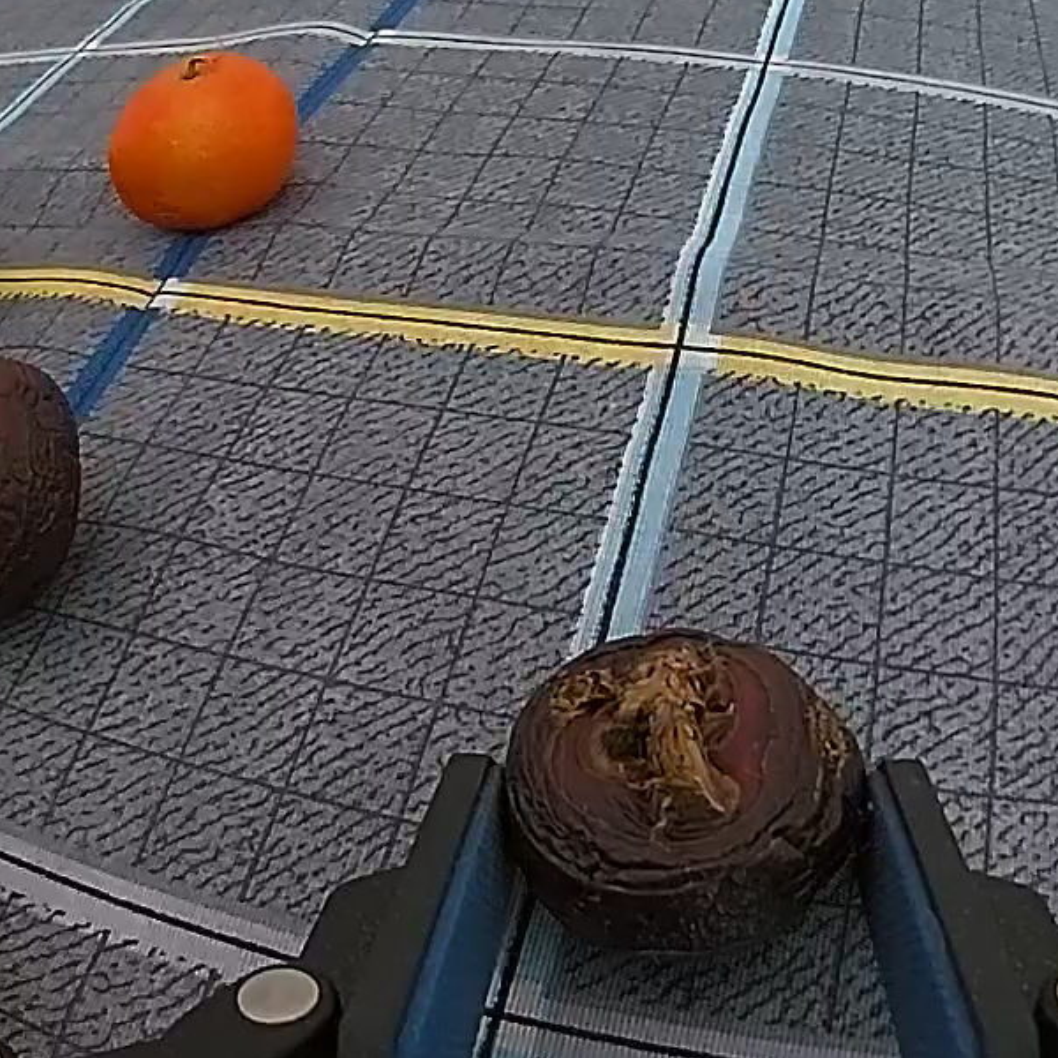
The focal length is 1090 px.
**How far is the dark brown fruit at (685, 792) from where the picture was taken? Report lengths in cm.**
10.4 cm

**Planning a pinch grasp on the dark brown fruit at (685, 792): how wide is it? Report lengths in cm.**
3.7 cm

